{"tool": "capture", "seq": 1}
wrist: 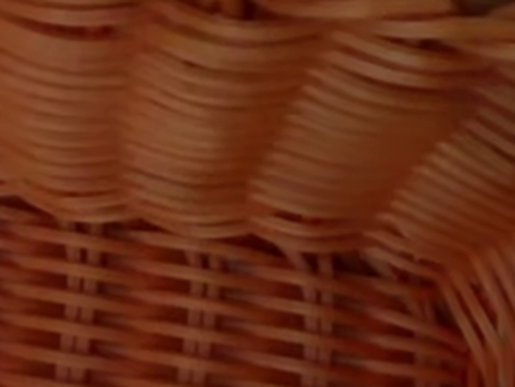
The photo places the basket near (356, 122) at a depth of 18.3 cm.
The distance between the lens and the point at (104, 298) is 22.5 cm.
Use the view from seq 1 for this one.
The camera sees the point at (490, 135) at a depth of 18.5 cm.
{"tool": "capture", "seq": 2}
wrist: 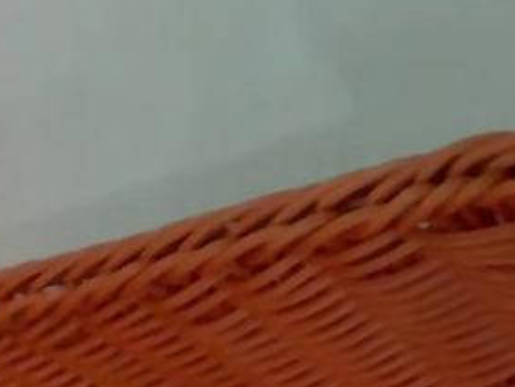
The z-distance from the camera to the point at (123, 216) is 41.1 cm.
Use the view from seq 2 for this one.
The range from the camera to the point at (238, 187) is 39.0 cm.
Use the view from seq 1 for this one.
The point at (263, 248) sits 23.1 cm from the camera.
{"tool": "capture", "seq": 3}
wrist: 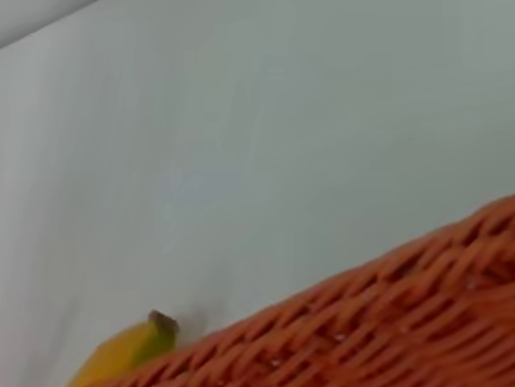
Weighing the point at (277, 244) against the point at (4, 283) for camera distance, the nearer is the point at (277, 244).
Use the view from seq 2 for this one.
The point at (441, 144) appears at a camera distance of 35.6 cm.
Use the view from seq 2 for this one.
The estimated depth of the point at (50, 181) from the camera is 43.2 cm.
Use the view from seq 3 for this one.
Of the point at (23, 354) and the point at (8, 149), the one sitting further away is the point at (8, 149).
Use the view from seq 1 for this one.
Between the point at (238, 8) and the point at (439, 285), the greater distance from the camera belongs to the point at (439, 285).
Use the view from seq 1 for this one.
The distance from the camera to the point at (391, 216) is 21.8 cm.
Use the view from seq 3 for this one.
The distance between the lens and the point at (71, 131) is 62.4 cm.
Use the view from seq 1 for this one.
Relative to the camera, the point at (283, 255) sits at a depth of 23.0 cm.
